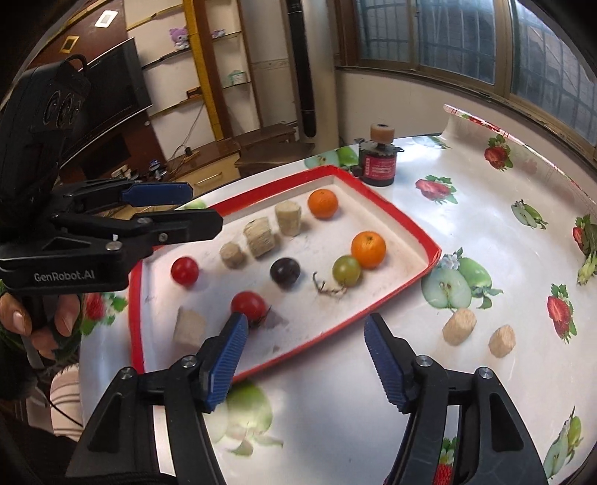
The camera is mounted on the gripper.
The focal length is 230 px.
Tell me the coordinates of the beige roller in the camera's frame of reference, where the axes are x right, y down, z forward, in meters.
=> (0.104, -0.163, 0.261)
What is the 3D position of the green grape relative to the camera, given as x, y, z in meters with axes x right, y down, z forward?
=> (0.037, 0.011, 0.199)
xyz of the dark plum relative to the camera, in meters, axes x right, y down, z forward.
=> (-0.018, 0.013, 0.207)
